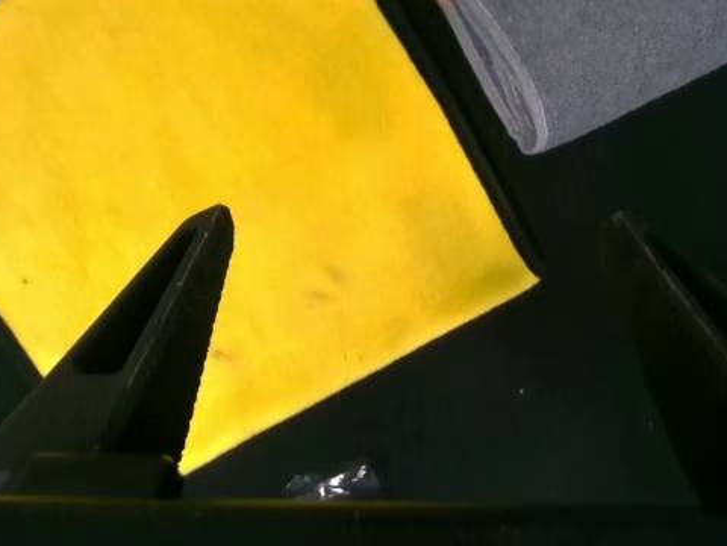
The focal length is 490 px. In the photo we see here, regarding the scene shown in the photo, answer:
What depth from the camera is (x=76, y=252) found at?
0.910 feet

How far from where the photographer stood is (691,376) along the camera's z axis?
8.8 cm

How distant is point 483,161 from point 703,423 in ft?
0.623

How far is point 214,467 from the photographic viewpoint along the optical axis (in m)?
0.295

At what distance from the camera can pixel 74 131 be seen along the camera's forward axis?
0.868 ft

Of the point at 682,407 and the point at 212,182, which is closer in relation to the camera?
the point at 682,407

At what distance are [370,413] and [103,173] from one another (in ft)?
0.657

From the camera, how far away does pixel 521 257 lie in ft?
0.868

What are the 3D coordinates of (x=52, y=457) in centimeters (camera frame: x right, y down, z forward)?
(-4.0, 2.4, 6.3)

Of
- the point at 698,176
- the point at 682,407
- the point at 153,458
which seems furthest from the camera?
the point at 698,176

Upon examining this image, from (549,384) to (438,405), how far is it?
0.064 meters

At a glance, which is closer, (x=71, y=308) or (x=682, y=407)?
(x=682, y=407)

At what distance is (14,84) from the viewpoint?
0.855ft

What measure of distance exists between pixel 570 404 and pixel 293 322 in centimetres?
16.5

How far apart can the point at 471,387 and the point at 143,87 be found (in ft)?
0.797

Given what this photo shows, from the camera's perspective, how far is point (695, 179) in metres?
0.254

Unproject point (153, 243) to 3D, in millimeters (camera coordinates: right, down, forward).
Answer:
(-117, -17, 274)

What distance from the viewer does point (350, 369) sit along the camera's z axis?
0.279 m

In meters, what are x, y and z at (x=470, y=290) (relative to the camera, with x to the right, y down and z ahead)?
(0.059, 0.010, 0.268)

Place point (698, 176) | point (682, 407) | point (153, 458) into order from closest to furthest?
point (153, 458) < point (682, 407) < point (698, 176)

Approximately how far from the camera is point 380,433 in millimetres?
286
